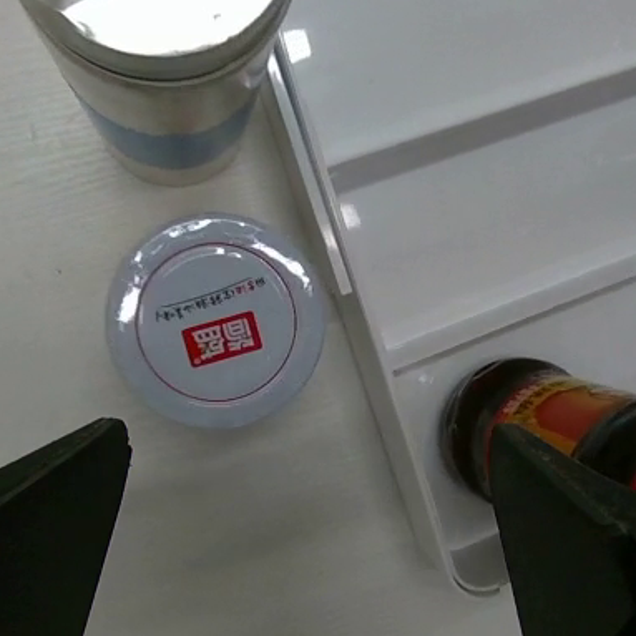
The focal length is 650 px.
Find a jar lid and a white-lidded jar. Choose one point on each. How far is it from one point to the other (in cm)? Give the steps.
Jar lid: pixel (216, 311), depth ~ 18.1 cm
White-lidded jar: pixel (161, 42), depth ~ 12.0 cm
Difference in the image plane ~ 4.5 cm
Depth difference = 18.1 - 12.0 = 6.1 cm
Total distance = sqrt(difference in the image plane**2 + depth difference**2) = sqrt(4.5**2 + 6.1**2) = 7.6 cm
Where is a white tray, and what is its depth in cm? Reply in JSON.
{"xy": [490, 117], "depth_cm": 28.1}
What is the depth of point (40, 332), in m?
0.261
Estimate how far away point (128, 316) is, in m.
0.176
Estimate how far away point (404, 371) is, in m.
0.288
